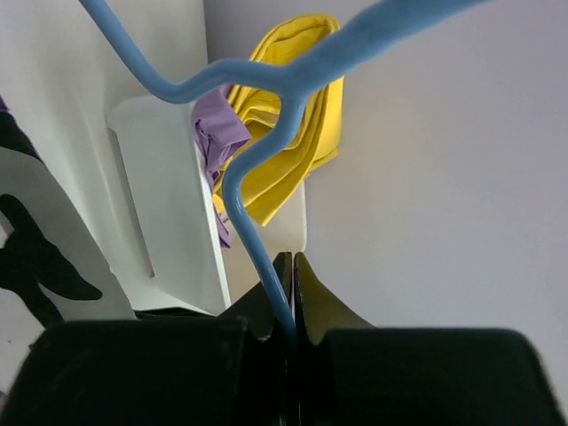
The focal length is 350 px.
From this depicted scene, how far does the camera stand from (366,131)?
1.927 ft

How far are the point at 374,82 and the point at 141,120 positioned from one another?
0.363 m

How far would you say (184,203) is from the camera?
0.415 m

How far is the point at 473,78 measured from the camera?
499mm

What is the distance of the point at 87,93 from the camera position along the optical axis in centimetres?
41.9

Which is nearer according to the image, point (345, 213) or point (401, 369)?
point (401, 369)

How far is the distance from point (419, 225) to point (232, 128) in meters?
0.394

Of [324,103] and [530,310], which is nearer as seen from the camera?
[324,103]

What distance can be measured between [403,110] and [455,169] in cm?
12.4

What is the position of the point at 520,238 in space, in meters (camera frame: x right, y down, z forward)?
(0.360, 0.038, 0.533)

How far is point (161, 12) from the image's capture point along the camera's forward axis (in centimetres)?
50.7

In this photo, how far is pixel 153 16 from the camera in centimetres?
49.4

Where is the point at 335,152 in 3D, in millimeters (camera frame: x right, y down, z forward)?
(83, -108, 610)

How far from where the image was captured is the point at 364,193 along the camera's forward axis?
2.038ft

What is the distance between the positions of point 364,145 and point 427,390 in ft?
1.949

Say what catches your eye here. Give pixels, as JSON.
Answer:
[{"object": "blue hanger", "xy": [257, 240]}]

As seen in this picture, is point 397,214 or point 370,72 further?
point 397,214

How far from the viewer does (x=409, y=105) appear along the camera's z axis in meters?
0.547
